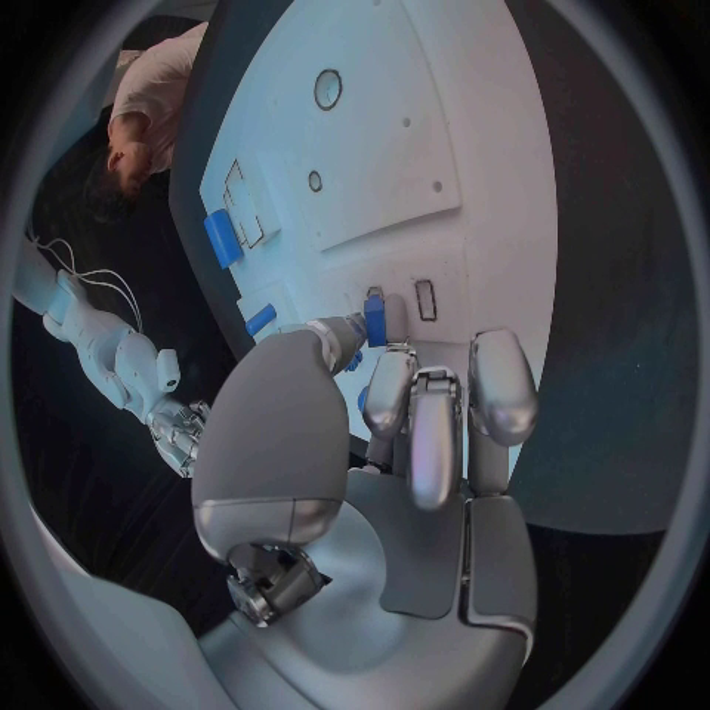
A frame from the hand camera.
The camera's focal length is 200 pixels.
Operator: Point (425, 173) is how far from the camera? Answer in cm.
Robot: 9.0 cm
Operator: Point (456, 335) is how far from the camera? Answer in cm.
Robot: 12.8 cm
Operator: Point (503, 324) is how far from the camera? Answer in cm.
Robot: 11.1 cm
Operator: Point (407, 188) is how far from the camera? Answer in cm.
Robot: 9.8 cm
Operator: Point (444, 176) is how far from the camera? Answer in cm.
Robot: 8.5 cm
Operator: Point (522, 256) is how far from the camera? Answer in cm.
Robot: 8.5 cm
